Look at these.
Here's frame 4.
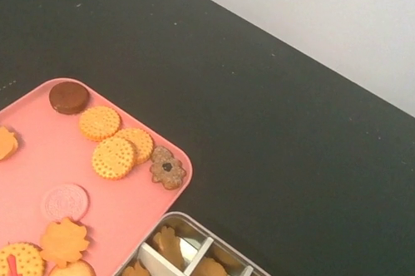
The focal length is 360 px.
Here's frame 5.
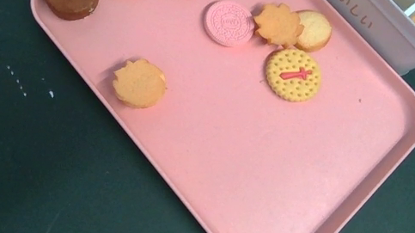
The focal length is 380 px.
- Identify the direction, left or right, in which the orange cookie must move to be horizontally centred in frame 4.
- Right.
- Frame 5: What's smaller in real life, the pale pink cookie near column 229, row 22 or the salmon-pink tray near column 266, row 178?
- The pale pink cookie.
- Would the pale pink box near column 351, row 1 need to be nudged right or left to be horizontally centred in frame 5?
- Left.
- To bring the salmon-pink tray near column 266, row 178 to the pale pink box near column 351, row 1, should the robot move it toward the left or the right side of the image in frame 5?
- Right.
